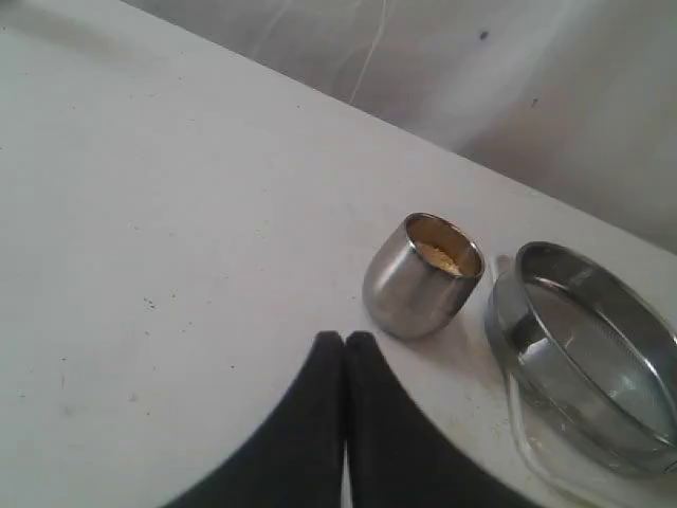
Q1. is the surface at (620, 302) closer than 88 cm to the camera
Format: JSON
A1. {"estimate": true}

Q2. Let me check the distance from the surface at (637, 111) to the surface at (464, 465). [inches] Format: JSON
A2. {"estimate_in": 30.5}

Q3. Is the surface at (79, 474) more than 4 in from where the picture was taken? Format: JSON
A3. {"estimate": true}

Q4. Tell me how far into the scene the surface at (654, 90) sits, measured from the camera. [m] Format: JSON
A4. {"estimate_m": 0.691}

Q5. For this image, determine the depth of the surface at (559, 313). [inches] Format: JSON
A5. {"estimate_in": 19.4}

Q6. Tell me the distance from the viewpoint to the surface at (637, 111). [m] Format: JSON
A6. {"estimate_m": 0.711}

